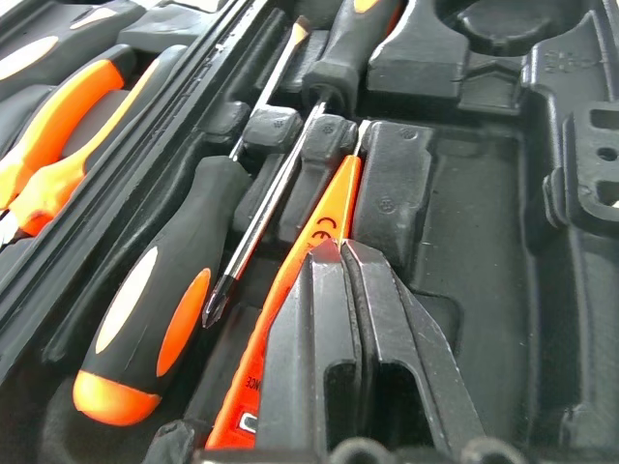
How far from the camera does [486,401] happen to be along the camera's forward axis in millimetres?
96

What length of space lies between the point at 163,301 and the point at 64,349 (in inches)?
1.20

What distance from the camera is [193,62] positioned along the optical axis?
154 millimetres

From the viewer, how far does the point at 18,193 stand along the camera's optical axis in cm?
13.5

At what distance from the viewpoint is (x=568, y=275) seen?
94 millimetres

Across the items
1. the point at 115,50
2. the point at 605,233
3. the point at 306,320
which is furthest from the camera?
the point at 115,50

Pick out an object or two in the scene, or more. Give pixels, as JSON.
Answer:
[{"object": "small orange tester screwdriver", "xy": [281, 288]}]

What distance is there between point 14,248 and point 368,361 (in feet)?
0.38

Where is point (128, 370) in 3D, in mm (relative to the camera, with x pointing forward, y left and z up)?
(94, 44, -34)

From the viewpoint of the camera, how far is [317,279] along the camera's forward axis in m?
0.07

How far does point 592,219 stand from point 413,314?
0.191 feet

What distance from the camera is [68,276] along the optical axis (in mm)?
106

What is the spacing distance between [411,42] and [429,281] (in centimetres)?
9.5

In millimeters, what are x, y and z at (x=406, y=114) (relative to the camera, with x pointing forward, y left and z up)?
(148, -38, 46)

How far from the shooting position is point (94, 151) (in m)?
0.14

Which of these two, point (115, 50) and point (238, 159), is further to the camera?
point (115, 50)

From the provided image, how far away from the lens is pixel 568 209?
0.324 feet

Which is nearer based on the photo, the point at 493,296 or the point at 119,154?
the point at 493,296
